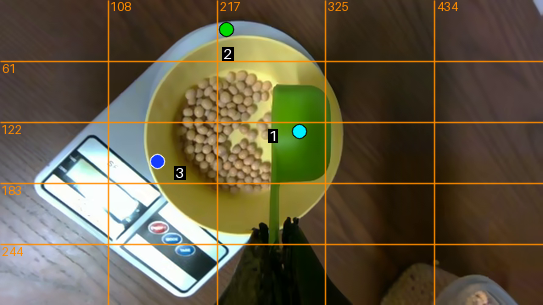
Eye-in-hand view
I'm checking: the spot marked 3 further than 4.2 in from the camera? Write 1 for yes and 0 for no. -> 1
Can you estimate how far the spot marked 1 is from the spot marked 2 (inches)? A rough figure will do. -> About 5 in.
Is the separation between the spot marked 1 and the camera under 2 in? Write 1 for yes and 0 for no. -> 0
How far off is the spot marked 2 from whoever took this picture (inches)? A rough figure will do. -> About 7 in.
